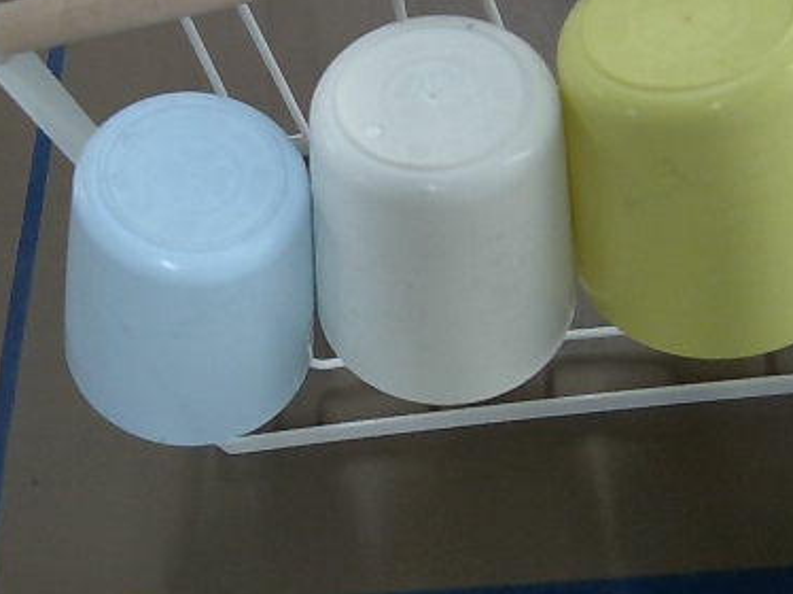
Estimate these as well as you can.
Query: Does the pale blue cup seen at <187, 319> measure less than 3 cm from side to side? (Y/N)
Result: N
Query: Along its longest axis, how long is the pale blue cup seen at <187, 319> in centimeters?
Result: 9.9
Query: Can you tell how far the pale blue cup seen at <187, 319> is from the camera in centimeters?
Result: 23.4
